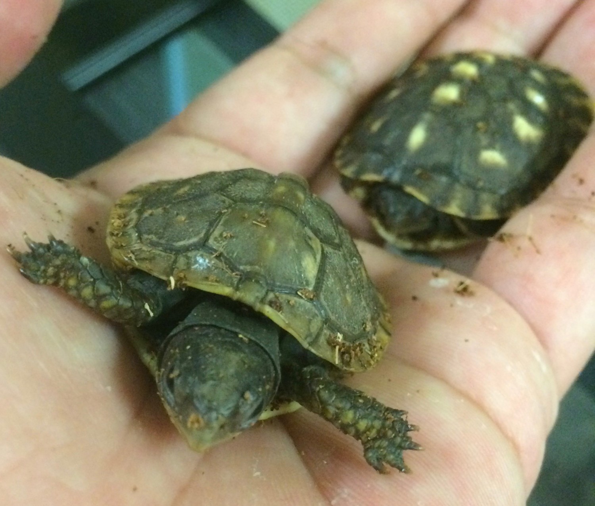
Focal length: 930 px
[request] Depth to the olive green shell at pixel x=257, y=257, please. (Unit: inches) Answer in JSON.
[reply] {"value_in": 4}
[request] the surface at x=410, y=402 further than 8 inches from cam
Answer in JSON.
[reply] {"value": false}
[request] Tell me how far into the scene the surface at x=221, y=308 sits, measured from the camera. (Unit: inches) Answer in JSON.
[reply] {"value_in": 4}
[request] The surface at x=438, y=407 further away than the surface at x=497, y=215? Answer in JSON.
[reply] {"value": false}
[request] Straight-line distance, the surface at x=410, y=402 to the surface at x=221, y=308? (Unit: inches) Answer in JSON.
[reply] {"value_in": 1}
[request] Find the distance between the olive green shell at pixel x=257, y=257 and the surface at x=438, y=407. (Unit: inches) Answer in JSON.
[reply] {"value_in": 1}
